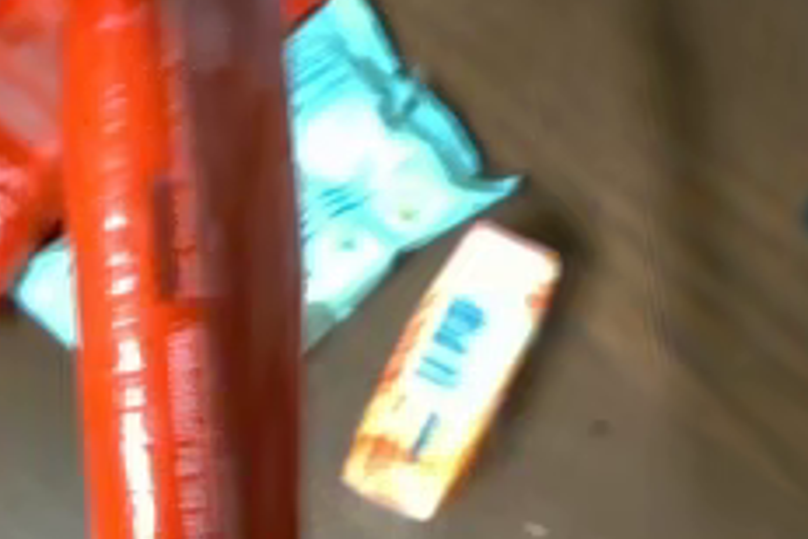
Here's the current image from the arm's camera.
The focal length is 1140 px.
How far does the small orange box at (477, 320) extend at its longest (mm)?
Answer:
around 75 millimetres
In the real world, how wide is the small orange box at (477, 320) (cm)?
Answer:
around 2.9 centimetres
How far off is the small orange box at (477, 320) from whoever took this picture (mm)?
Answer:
around 287 millimetres
